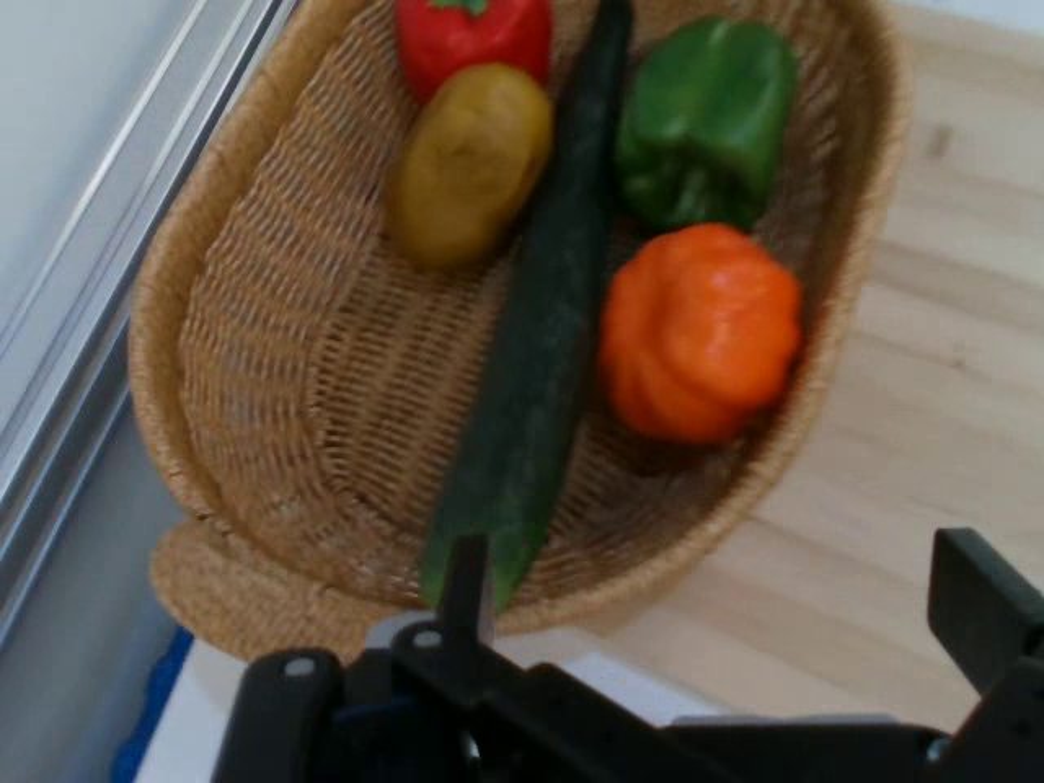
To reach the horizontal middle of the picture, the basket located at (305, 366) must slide right.
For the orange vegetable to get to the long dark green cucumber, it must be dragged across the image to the left.
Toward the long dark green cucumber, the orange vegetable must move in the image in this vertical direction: down.
